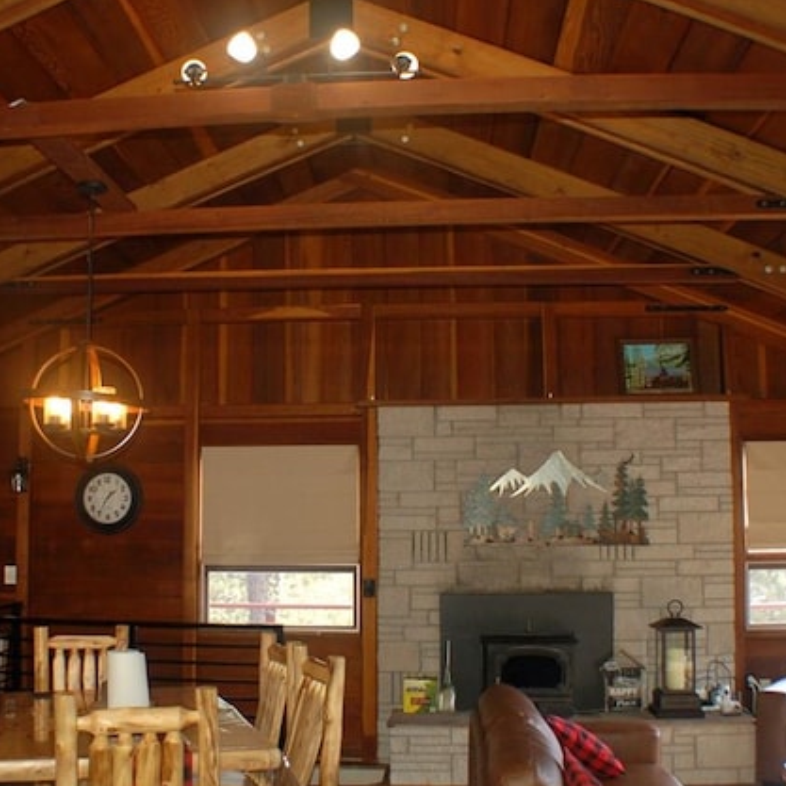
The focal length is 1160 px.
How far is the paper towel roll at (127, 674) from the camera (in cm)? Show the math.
Opposite edges: (127, 648), (127, 708)
Actual size ~ 22.3 cm
Size in pixels = 708 - 648 = 60 px
Depth = focal length * actual size / size in pixels = 1160 * 22.3 / 60 = 431.1 cm
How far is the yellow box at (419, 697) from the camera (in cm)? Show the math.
Opposite edges: (419, 676), (419, 713)
Actual size ~ 25.2 cm
Size in pixels = 713 - 676 = 37 px
Depth = focal length * actual size / size in pixels = 1160 * 25.2 / 37 = 790.1 cm
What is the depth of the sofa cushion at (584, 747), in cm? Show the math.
Opposite edges: (545, 716), (621, 775)
Actual size ~ 41.8 cm
Size in pixels = sqrt((621 - 545)**2 + (775 - 716)**2) = 96 px
Depth = focal length * actual size / size in pixels = 1160 * 41.8 / 96 = 505.1 cm
